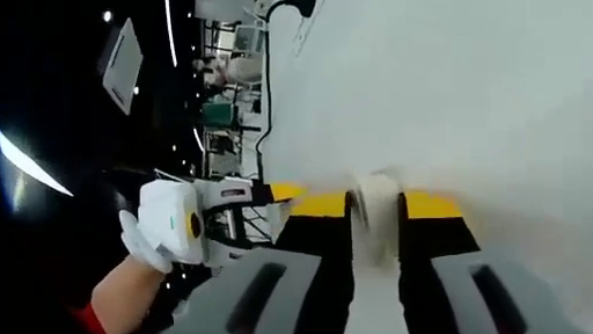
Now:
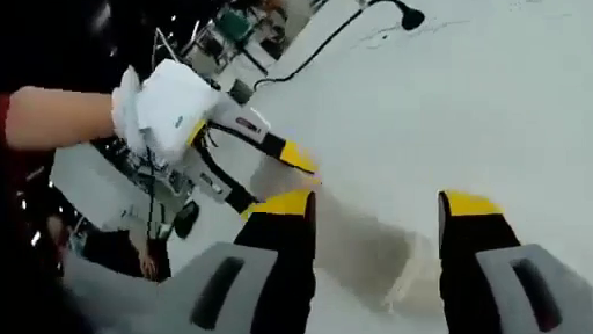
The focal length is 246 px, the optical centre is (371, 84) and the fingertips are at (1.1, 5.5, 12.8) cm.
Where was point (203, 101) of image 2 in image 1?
[178, 196]
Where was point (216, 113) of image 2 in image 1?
[202, 199]
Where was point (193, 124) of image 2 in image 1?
[183, 218]
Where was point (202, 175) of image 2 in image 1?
[230, 256]
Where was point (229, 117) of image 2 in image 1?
[215, 196]
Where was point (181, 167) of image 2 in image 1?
[207, 262]
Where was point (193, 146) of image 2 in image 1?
[206, 237]
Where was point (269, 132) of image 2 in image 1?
[258, 186]
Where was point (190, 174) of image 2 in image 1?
[221, 262]
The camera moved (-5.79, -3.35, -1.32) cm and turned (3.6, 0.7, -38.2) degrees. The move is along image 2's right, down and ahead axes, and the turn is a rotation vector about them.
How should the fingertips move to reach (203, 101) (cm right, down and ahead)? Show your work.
Same point in image 1: (178, 196)
Lens distortion: too large to triangulate
Estimated depth ≈ 15.6 cm
Right of the camera ≈ -12.9 cm
Down from the camera ≈ 1.3 cm
Offset = (right, down, depth) - fingertips = (-12.9, 1.3, 15.6) - (1.1, 5.5, 12.8) = (-14.0, -4.2, 2.8) cm
Between the fingers? no
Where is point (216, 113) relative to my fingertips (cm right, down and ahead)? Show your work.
Same point in image 1: (202, 199)
Lens distortion: too large to triangulate
Estimated depth ≈ 19.7 cm
Right of the camera ≈ -14.7 cm
Down from the camera ≈ 2.7 cm
Offset = (right, down, depth) - fingertips = (-14.7, 2.7, 19.7) - (1.1, 5.5, 12.8) = (-15.8, -2.8, 6.9) cm
Between the fingers? no
